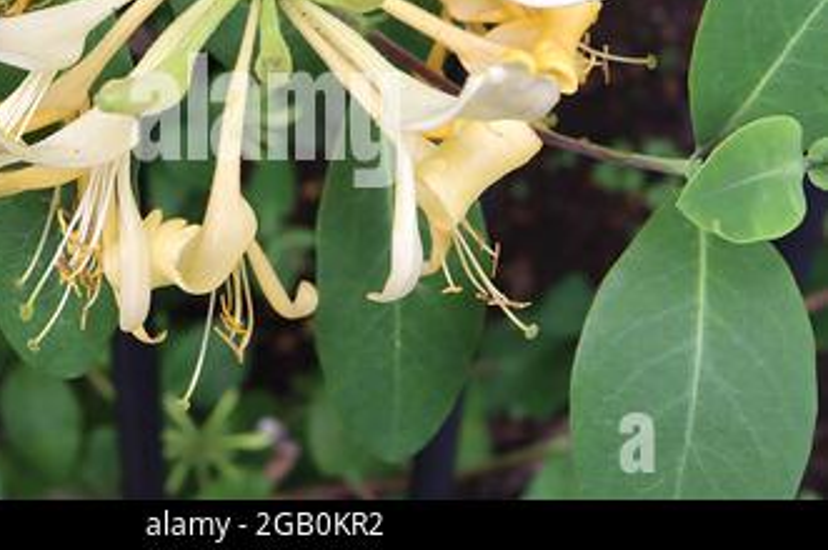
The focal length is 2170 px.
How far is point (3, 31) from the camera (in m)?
0.240
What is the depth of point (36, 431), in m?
0.432
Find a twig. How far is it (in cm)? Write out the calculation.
Pixel: (544, 133)
Endpoints: (368, 36), (681, 176)
Apparent span = sqrt((681 - 368)**2 + (176 - 36)**2) = 343 px
Actual span ~ 4.3 cm
Depth = focal length * actual span / apparent span = 2170 * 4.3 / 343 = 27.2 cm
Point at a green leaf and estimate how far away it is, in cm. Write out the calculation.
Pixel: (381, 331)
Endpoints: (336, 161), (419, 446)
Apparent span = sqrt((419 - 336)**2 + (446 - 161)**2) = 297 px
Actual span ~ 4.3 cm
Depth = focal length * actual span / apparent span = 2170 * 4.3 / 297 = 31.4 cm
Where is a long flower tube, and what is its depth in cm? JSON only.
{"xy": [48, 23], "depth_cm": 24.8}
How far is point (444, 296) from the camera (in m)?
0.312
